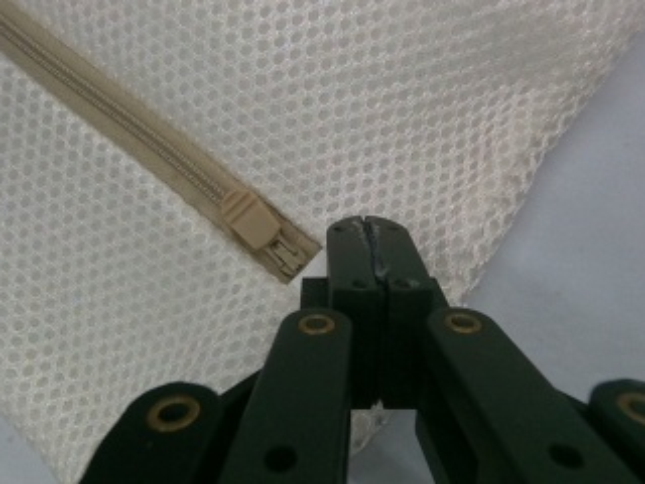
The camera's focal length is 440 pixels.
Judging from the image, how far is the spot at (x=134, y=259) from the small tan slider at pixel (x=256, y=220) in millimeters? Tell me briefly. They're about 31 mm apart.
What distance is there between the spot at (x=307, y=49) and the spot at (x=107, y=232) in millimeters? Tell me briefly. approx 66 mm
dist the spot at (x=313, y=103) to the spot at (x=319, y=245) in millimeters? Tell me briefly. roughly 34 mm
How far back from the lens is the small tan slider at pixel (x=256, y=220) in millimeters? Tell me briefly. 104 mm or so.
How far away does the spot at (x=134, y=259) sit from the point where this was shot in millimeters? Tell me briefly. Looks like 106 mm.
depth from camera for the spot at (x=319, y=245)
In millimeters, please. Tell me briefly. It's roughly 104 mm from the lens.
